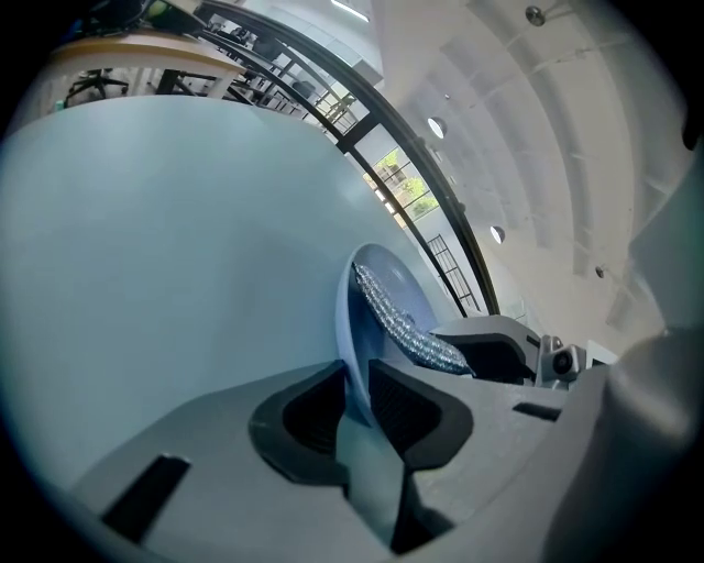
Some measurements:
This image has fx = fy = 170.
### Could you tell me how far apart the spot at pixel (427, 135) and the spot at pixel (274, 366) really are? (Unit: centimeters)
Around 763.8 cm, point to point.

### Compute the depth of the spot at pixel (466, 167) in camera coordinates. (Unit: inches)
It's 175.5 in away.

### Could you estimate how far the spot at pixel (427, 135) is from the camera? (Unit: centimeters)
About 474.7 cm.

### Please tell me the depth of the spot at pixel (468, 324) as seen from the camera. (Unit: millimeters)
Its depth is about 125 mm.

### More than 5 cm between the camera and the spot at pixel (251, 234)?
yes

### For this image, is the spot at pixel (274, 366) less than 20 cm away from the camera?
yes

